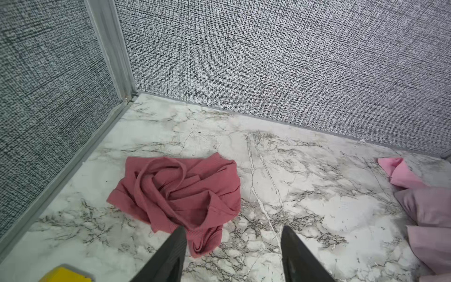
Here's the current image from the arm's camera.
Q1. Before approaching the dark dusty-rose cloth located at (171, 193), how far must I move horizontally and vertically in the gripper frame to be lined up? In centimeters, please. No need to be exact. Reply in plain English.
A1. The in-plane displacement from the gripper axis to the dark dusty-rose cloth located at (171, 193) amounts to 10 cm to the left and 10 cm down.

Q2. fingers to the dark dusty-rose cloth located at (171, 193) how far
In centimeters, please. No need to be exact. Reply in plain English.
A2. The gap from the gripper tips to the dark dusty-rose cloth located at (171, 193) is around 21 cm.

